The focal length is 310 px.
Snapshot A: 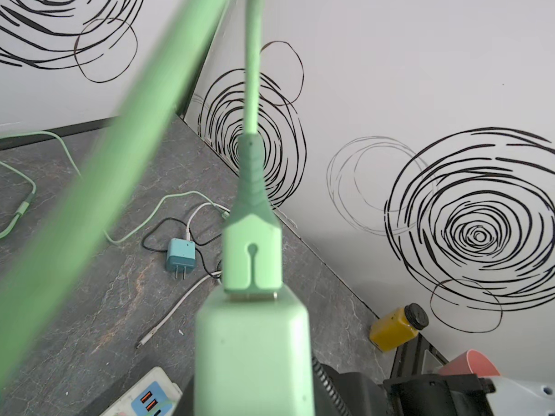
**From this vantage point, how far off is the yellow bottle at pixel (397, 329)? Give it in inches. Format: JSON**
{"result_in": 22.3}

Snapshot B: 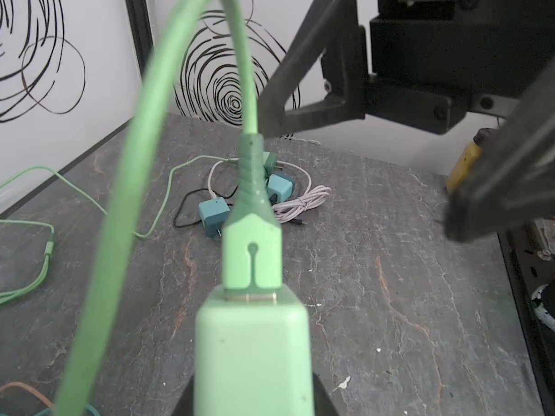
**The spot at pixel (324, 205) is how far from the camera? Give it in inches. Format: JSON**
{"result_in": 19.8}

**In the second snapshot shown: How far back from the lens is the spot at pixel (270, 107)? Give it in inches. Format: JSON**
{"result_in": 5.7}

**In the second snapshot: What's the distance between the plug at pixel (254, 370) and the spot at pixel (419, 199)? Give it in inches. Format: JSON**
{"result_in": 20.9}

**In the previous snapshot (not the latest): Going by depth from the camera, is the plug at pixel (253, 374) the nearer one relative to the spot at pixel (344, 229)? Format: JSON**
{"result": true}

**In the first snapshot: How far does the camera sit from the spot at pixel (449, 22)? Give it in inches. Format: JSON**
{"result_in": 19.1}

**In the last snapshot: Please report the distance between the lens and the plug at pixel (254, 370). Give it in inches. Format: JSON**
{"result_in": 2.5}

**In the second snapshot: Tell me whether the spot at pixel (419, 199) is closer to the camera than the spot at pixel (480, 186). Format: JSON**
{"result": false}

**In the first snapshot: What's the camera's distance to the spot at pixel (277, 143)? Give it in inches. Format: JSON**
{"result_in": 27.7}

